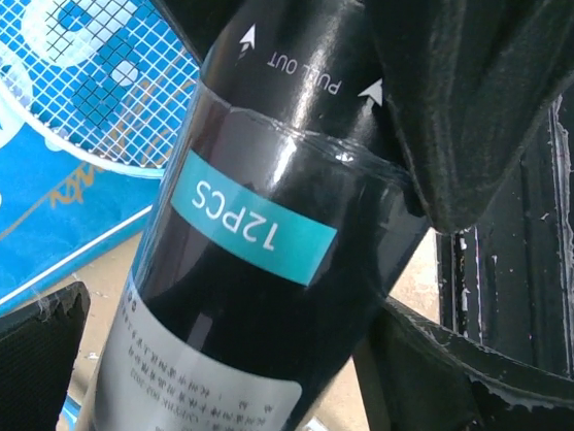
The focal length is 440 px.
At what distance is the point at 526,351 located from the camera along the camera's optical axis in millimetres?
280

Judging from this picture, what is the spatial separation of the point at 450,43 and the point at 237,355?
71 millimetres

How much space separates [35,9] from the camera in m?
0.31

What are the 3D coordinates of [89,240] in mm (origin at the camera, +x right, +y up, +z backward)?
(-130, -16, -279)

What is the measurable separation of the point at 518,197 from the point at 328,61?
259 millimetres

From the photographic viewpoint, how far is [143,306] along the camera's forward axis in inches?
3.93

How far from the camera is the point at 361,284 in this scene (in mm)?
94

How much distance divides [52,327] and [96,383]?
0.77 inches

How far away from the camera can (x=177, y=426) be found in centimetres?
10.0

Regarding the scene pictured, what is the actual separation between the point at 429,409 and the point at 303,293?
4.0 centimetres

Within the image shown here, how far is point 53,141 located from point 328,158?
0.27 m

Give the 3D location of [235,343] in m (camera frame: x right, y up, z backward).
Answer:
(-0.011, -0.027, -0.093)

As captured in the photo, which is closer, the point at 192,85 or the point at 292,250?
the point at 292,250

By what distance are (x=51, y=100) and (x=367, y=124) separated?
0.28 metres

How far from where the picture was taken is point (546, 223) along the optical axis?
0.29 m

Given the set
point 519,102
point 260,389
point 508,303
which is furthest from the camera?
point 508,303

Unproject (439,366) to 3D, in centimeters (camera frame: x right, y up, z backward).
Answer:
(3.2, -3.2, -9.5)

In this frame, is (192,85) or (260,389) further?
(192,85)

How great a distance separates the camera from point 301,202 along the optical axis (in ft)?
0.28

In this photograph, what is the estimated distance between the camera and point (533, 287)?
28.6cm

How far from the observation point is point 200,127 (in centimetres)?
9.1

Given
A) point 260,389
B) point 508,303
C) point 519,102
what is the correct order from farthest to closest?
point 508,303 > point 260,389 > point 519,102
